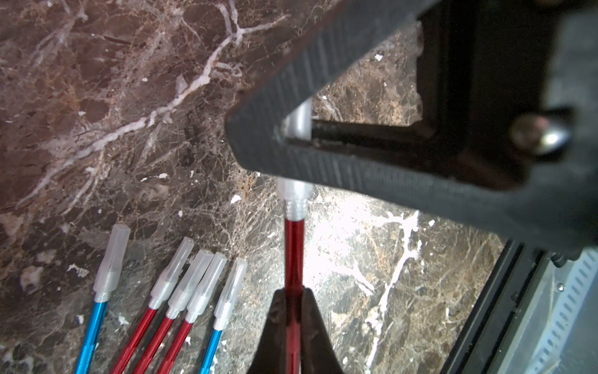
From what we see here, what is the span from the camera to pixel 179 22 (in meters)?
0.16

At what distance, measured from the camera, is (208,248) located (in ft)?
0.53

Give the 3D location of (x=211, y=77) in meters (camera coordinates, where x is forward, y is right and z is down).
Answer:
(0.163, -0.064, -0.076)

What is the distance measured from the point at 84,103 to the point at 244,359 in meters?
0.21

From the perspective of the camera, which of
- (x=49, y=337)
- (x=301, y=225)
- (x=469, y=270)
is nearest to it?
(x=301, y=225)

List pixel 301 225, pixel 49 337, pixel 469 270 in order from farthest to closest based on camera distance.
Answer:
1. pixel 469 270
2. pixel 49 337
3. pixel 301 225

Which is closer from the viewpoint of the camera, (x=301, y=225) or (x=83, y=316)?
(x=301, y=225)

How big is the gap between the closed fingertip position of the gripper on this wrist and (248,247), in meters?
0.08

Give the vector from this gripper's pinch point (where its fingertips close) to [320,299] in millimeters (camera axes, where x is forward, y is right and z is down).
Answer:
(86, 23, 45)

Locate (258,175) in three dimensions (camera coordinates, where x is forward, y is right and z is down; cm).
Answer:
(17.0, -2.9, -0.5)

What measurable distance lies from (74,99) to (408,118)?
0.874 feet

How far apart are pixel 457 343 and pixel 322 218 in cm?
19.2

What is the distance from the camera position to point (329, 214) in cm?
18.3

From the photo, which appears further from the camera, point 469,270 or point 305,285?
point 469,270

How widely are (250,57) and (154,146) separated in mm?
98

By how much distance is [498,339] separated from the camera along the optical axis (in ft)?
0.74

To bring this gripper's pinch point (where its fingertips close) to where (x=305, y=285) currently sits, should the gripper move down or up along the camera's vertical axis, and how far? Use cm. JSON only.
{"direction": "down", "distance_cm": 3.2}

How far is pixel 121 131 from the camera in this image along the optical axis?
5.88 inches

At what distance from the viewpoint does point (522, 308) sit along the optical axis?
22.9cm

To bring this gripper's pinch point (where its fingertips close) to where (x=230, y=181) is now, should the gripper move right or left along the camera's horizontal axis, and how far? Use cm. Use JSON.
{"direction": "left", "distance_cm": 5.0}

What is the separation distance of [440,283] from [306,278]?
141 millimetres

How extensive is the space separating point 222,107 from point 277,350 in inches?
6.02

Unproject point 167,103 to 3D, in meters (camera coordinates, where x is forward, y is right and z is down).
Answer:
(0.156, -0.094, -0.055)

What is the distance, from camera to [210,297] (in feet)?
0.51

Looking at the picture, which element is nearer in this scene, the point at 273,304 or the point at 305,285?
the point at 273,304

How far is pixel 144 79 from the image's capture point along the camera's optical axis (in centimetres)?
15.2

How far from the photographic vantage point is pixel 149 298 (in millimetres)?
154
